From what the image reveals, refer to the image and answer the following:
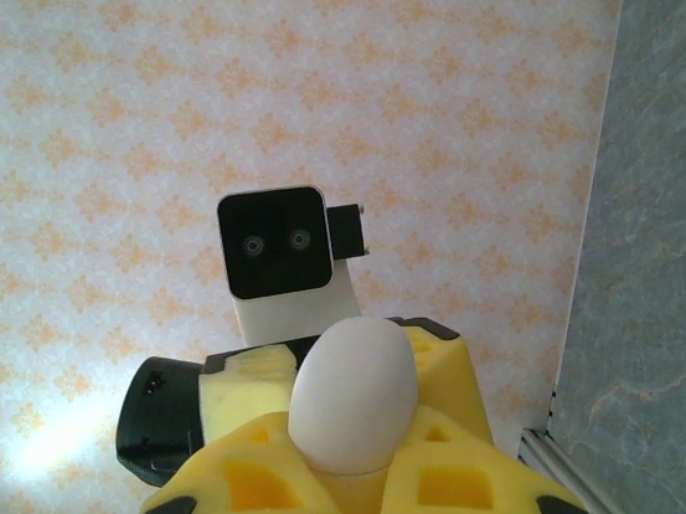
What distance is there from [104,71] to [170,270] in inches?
12.38

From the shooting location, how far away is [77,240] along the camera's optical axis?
754 mm

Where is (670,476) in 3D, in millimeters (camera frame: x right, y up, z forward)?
(294, -197, 418)

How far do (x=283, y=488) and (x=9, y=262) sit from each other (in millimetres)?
855

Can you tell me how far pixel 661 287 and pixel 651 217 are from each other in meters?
0.080

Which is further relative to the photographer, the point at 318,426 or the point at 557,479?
the point at 557,479

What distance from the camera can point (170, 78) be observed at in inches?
29.05

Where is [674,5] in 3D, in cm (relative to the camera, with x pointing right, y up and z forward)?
(36.5, 27.7, 51.5)

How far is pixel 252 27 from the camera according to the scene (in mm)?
731

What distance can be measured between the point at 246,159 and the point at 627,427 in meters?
0.605

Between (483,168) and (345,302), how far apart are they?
590 mm

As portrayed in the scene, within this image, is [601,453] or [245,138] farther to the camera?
[245,138]

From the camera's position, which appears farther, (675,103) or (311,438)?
(675,103)

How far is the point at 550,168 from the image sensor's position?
2.402 feet

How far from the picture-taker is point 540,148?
2.399ft

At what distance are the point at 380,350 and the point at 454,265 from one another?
26.68 inches

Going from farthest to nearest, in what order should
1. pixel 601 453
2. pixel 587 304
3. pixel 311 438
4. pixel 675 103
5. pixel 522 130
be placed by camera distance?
pixel 522 130, pixel 587 304, pixel 601 453, pixel 675 103, pixel 311 438

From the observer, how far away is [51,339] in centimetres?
76.3

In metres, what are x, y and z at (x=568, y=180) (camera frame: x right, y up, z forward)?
(0.349, 0.118, 0.732)

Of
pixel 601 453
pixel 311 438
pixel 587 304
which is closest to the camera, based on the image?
pixel 311 438

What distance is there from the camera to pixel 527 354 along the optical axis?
29.44 inches

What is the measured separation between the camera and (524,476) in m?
0.067

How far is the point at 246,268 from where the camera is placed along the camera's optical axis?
0.612ft
